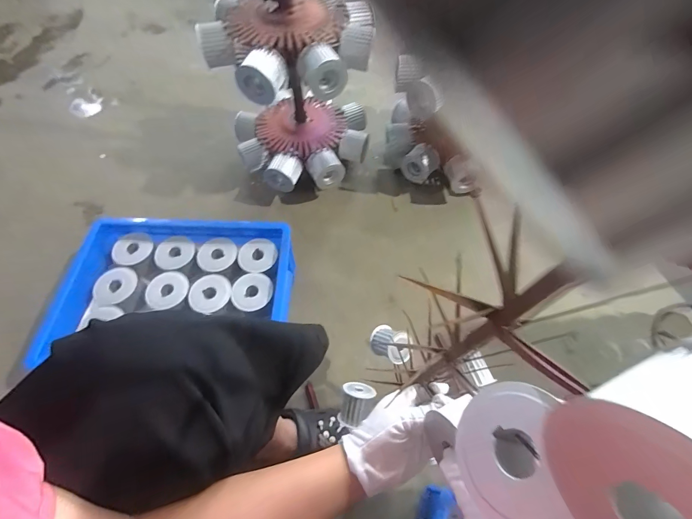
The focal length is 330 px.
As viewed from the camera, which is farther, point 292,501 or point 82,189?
point 82,189

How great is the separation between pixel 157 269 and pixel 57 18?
144.2 cm

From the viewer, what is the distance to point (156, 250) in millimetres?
659

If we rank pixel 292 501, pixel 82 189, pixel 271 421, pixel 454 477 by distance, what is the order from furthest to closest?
pixel 82 189, pixel 271 421, pixel 292 501, pixel 454 477

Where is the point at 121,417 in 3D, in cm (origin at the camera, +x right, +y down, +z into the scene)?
(-14.9, 10.5, 22.0)

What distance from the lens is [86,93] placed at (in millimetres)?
1078

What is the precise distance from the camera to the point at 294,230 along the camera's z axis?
821 mm

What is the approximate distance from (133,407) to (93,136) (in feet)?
3.662

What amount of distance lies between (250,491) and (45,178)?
3.649 ft

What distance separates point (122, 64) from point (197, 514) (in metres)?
1.528

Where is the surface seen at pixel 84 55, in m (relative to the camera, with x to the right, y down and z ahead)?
(-0.940, -0.732, 1.188)

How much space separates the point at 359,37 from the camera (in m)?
0.598

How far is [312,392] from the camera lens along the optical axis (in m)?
0.643

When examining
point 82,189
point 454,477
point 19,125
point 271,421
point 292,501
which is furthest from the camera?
point 19,125

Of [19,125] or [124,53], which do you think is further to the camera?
[124,53]

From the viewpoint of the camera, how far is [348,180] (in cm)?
91.3

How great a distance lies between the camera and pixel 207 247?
0.673m

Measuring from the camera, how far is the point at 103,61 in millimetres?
1216

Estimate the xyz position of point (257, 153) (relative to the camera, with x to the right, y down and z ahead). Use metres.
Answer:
(-0.219, -0.262, 0.817)

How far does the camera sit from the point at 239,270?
64.9cm

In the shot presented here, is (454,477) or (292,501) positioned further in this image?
(292,501)

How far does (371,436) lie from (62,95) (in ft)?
4.609

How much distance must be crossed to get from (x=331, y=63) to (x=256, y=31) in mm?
165
